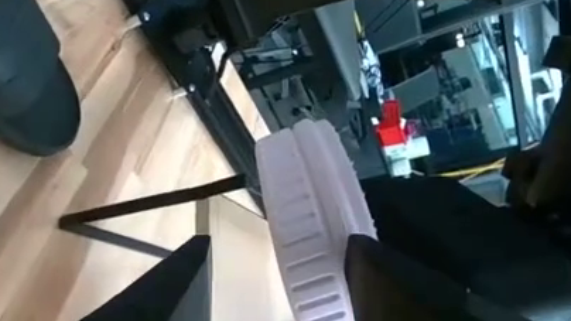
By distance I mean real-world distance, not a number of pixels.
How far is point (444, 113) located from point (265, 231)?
152.01 inches

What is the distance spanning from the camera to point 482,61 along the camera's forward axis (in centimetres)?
386.5

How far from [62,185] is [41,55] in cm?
11.7

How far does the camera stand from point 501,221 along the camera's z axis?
16.9 cm

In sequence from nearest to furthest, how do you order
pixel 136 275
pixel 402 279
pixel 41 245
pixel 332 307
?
pixel 402 279
pixel 332 307
pixel 41 245
pixel 136 275

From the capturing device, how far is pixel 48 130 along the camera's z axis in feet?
1.150

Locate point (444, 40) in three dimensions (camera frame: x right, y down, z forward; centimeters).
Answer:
(126.4, -96.2, 383.2)

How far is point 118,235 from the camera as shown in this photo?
43.6 centimetres

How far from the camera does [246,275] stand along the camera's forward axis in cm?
35.4

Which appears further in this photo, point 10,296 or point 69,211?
point 69,211

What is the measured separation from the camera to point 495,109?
3972 millimetres

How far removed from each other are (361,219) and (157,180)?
0.435m

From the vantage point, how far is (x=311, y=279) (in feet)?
0.366

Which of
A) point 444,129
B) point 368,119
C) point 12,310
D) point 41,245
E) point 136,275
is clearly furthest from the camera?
point 444,129

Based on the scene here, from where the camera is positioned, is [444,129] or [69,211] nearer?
[69,211]

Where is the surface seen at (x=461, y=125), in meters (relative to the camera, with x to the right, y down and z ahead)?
(1.471, -0.295, 4.018)

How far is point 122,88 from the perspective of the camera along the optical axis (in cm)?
49.6

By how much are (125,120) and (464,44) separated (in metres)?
3.810

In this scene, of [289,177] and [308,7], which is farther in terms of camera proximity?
[308,7]

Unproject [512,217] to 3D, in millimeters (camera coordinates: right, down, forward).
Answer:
(83, 21, 175)

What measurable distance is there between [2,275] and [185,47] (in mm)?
360

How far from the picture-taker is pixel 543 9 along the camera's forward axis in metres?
3.683

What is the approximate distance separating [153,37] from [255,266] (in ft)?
1.087
